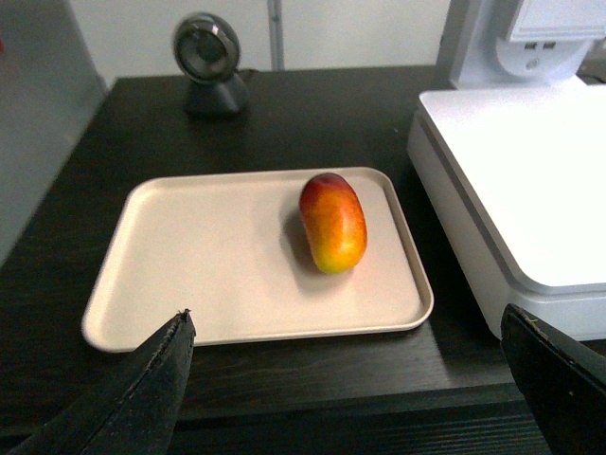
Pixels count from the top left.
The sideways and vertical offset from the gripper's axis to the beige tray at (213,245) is 11 cm left and 14 cm down.
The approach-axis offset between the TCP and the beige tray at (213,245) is 26 cm.
